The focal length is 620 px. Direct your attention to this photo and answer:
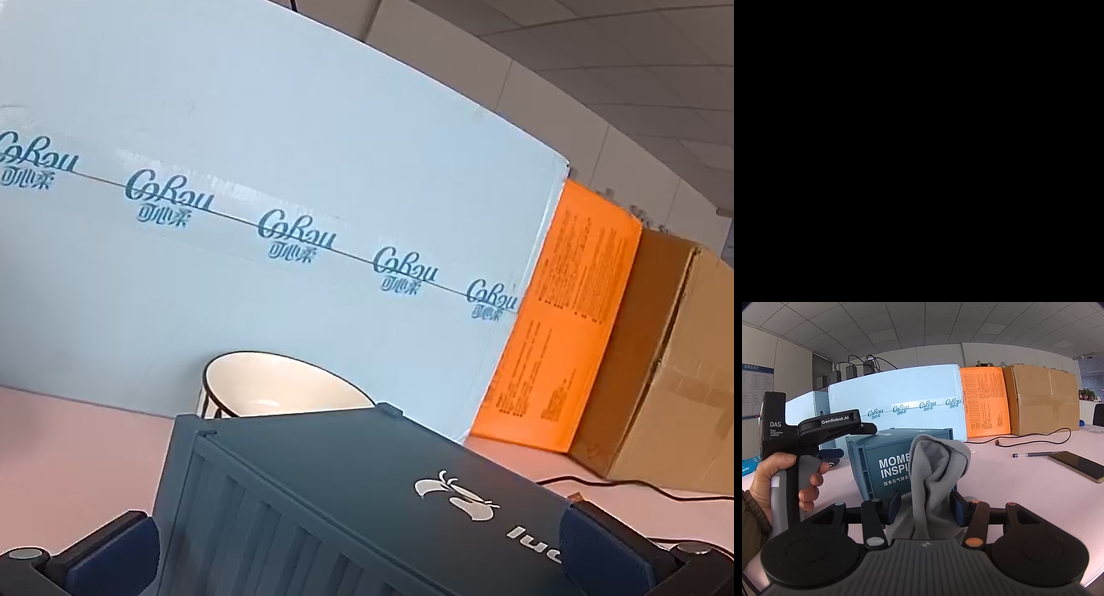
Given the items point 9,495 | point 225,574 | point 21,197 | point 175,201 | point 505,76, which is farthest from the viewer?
point 505,76

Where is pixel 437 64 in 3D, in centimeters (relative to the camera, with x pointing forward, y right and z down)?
(441.2, 53.5, -177.1)

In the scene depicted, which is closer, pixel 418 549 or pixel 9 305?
pixel 418 549

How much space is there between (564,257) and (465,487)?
1.721 feet

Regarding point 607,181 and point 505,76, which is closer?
point 505,76

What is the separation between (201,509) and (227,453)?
19 millimetres

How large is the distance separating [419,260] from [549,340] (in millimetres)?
266

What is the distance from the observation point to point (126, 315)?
1.222ft

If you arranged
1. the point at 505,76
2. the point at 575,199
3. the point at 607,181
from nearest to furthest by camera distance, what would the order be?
the point at 575,199, the point at 505,76, the point at 607,181

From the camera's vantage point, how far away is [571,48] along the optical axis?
395.6 cm

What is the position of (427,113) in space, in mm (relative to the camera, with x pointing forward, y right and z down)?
(435, 44, -135)

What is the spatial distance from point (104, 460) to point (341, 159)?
0.245m

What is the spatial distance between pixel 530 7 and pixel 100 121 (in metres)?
3.928

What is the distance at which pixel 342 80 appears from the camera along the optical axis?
401 millimetres

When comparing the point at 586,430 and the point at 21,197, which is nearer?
the point at 21,197

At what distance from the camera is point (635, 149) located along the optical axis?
5233 mm

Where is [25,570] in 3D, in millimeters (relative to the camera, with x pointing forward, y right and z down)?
(80, -55, 42)

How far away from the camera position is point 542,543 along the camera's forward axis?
0.471ft

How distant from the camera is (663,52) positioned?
3.372m

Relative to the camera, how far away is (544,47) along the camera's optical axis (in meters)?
4.137

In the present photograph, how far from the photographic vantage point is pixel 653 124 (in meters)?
4.634

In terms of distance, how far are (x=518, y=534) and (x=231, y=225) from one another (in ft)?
0.968

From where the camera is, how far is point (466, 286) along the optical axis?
0.487 m
